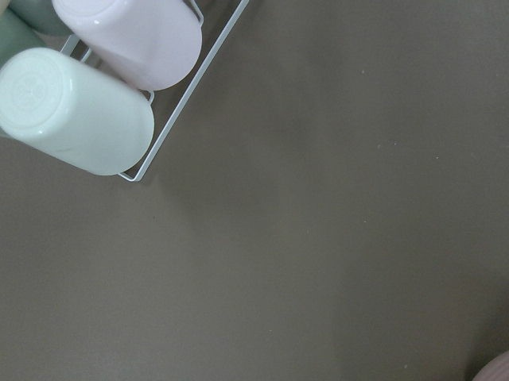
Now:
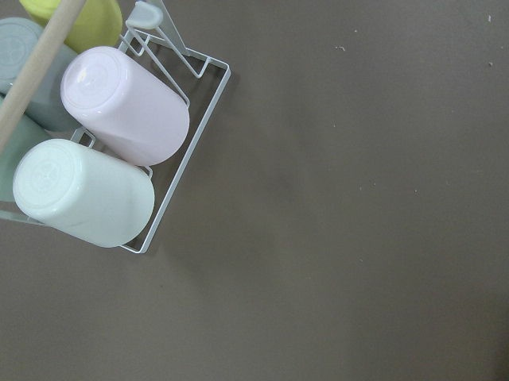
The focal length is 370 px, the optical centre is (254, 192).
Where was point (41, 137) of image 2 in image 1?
[29, 39]
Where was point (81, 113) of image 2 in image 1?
[75, 20]
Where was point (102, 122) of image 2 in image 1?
[99, 35]
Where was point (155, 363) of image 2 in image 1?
[140, 291]
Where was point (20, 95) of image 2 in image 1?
out of view
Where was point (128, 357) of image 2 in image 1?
[114, 282]
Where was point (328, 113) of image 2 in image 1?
[358, 55]
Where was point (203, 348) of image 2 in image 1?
[190, 284]
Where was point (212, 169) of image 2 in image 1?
[221, 101]
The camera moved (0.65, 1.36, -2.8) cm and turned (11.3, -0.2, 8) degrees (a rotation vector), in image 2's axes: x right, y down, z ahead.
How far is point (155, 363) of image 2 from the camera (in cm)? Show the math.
Match in image 1: (140, 291)
Lens distortion: small
With the camera's turn undone = (140, 291) rotated by (-11.3, 0.2, -8) degrees = (154, 391)
Parallax in y = 391 - 363 = 28 px
Pixels from centre = 391 - 192 = 199 px
Depth = (focal length * move down - pixels from centre * move ahead) / parallax = (370 * 1.36 - 199 * (-2.8)) / 28 = (503.2 - (-557.2)) / 28 = 1060.4 / 28 = 37.9 cm
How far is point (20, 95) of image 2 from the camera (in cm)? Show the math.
Match in image 1: out of view, so can't triangulate
Depth: about 24.7 cm
